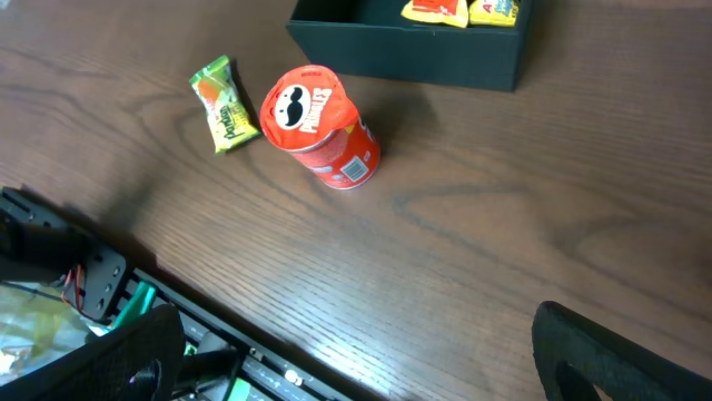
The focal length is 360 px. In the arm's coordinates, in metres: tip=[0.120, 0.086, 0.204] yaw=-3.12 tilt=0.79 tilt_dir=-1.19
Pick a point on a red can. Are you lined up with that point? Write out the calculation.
Red can: pixel (315, 127)
Where the gripper would land, going straight down: (443, 317)
Gap right in the picture ≈ -0.072 m
Gap up in the picture ≈ 0.132 m
Picture right, in the arm's axes = (cos(yaw), sin(yaw)) = (cos(-3.12), sin(-3.12)) = (-1.000, -0.022)
Picture up, in the arm's axes = (-sin(yaw), cos(yaw)) = (0.022, -1.000)
Move = gap right · picture right + gap up · picture up = -0.072 · (-1.000, -0.022) + 0.132 · (0.022, -1.000) = (0.075, -0.130) m
Target = tip + move = (0.120, 0.086) + (0.075, -0.130) = (0.195, -0.044) m
Distance to move = √(0.075² + (-0.130)²) = 0.150 m
Lined up (within 0.02 m)? 0.150 ≥ 0.02, so no
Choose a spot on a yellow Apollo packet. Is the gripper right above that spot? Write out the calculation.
Yellow Apollo packet: pixel (487, 17)
Where the gripper would land, going straight down: (443, 317)
Gap right in the picture ≈ 0.058 m
Gap up in the picture ≈ 0.258 m
Picture right, in the arm's axes = (cos(yaw), sin(yaw)) = (cos(-3.12), sin(-3.12)) = (-1.000, -0.022)
Picture up, in the arm's axes = (-sin(yaw), cos(yaw)) = (0.022, -1.000)
Move = gap right · picture right + gap up · picture up = 0.058 · (-1.000, -0.022) + 0.258 · (0.022, -1.000) = (-0.052, -0.259) m
Target = tip + move = (0.120, 0.086) + (-0.052, -0.259) = (0.068, -0.173) m
Distance to move = √((-0.052)² + (-0.259)²) = 0.264 m
Lined up (within 0.02 m)? 0.264 ≥ 0.02, so no
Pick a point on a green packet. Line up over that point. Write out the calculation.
Green packet: pixel (234, 131)
Where the gripper would land, going straight down: (443, 317)
Gap right in the picture ≈ -0.210 m
Gap up in the picture ≈ 0.190 m
Picture right, in the arm's axes = (cos(yaw), sin(yaw)) = (cos(-3.12), sin(-3.12)) = (-1.000, -0.022)
Picture up, in the arm's axes = (-sin(yaw), cos(yaw)) = (0.022, -1.000)
Move = gap right · picture right + gap up · picture up = -0.210 · (-1.000, -0.022) + 0.190 · (0.022, -1.000) = (0.214, -0.185) m
Target = tip + move = (0.120, 0.086) + (0.214, -0.185) = (0.334, -0.099) m
Distance to move = √(0.214² + (-0.185)²) = 0.283 m
Lined up already (within 0.02 m)? 0.283 ≥ 0.02, so no
